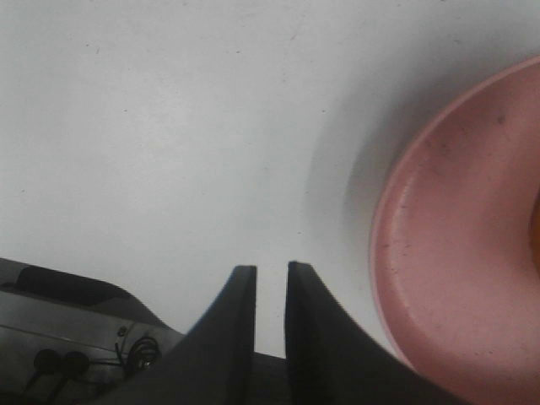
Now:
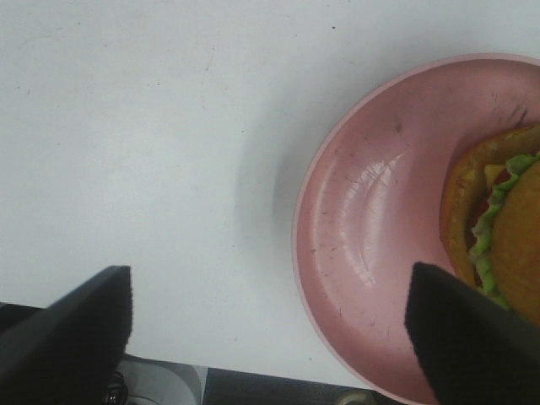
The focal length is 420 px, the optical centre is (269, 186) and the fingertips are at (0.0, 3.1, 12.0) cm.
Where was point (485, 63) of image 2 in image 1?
out of view
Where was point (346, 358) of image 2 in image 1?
[407, 354]
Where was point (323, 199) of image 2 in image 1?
[405, 192]
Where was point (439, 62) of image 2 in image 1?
out of view
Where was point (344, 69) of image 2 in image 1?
[448, 48]
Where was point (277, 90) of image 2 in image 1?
[368, 67]
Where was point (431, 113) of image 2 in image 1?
out of view
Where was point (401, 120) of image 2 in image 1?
[505, 110]
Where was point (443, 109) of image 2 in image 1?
out of view
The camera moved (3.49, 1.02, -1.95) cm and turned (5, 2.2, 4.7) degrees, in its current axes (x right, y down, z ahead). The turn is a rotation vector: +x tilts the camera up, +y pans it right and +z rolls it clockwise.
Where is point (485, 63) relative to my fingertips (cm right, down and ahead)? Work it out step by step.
In image 1: out of view, so can't triangulate
Depth ≈ 22.6 cm
Right of the camera ≈ 11.4 cm
Down from the camera ≈ -6.5 cm
Offset = (right, down, depth) − fingertips = (11.4, -6.5, 22.6) − (0.0, 3.1, 12.0) = (11.4, -9.6, 10.6) cm
Between the fingers? no
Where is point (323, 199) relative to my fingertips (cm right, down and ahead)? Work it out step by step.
In image 1: (405, 192)
Lens distortion: small
Corrected for the turn = (405, 192) rotated by (-5, -2.2, -4.7) degrees = (389, 218)
Parallax in x = 389 − 323 = 66 px
Pixels from centre = 389 − 269 = 120 px
Depth = (focal length × move right − pixels from centre × move ahead) / parallax = (420 × 3.49 − 120 × (-1.95)) / 66 = (1465.8 − (-234)) / 66 = 1699.8 / 66 = 25.8 cm
Right of the camera = (x − centre x) × depth / focal length = (323 − 269) × 25.8 / 420 = 3.3 cm
Down from the camera = (y − centre y) × depth / focal length = (199 − 186) × 25.8 / 420 = 0.8 cm
Offset = (right, down, depth) − fingertips = (3.3, 0.8, 25.8) − (0.0, 3.1, 12.0) = (3.3, -2.3, 13.8) cm
Between the fingers? no
